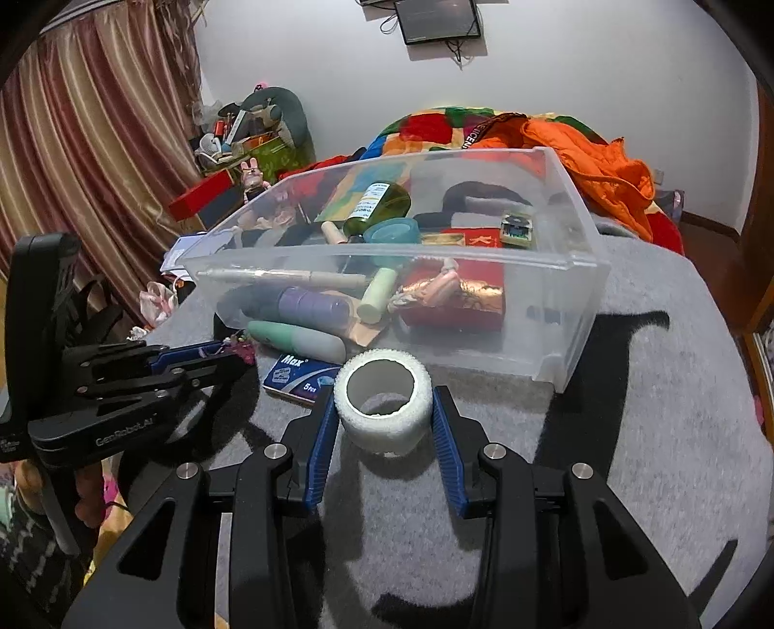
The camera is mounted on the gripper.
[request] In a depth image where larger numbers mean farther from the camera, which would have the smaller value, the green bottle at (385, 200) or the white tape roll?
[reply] The white tape roll
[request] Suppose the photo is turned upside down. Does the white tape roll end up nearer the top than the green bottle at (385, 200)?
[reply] Yes
